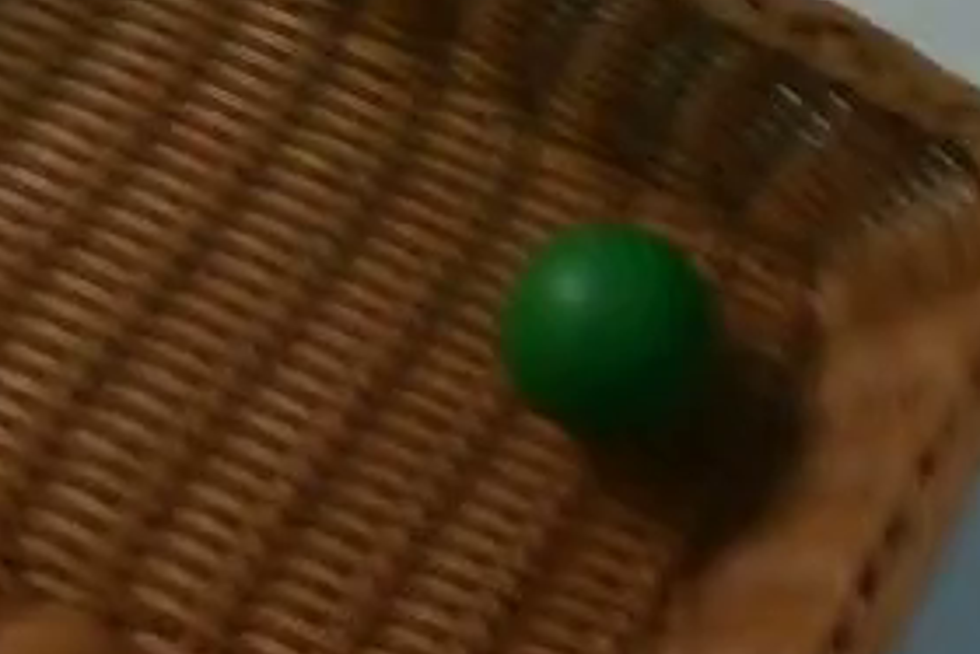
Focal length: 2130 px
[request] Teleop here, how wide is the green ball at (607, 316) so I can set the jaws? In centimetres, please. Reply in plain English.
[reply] About 4.2 centimetres, judging by the image.
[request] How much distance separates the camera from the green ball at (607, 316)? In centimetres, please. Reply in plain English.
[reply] Around 41.7 centimetres.
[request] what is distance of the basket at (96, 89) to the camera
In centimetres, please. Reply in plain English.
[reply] I'd say 45.3 centimetres.
